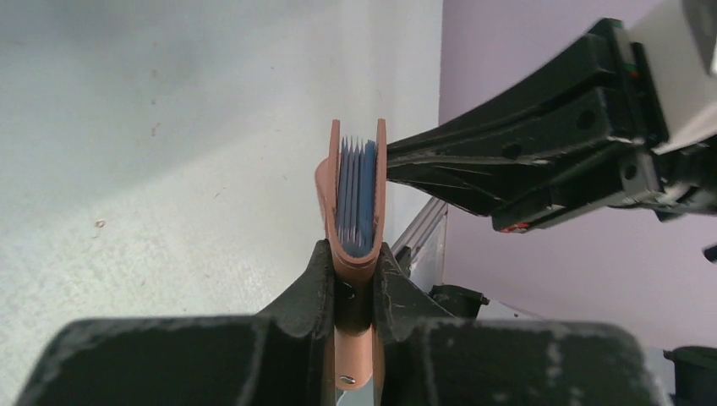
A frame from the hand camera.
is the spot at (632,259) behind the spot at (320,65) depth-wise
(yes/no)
Yes

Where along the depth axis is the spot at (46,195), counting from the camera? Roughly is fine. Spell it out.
Seventeen centimetres

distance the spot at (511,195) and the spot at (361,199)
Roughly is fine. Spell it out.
Twelve centimetres

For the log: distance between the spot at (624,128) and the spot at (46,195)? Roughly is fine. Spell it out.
Twenty-five centimetres

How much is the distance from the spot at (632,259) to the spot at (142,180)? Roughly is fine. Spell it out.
Seventy-six centimetres

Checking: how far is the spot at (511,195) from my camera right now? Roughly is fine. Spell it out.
Twenty centimetres

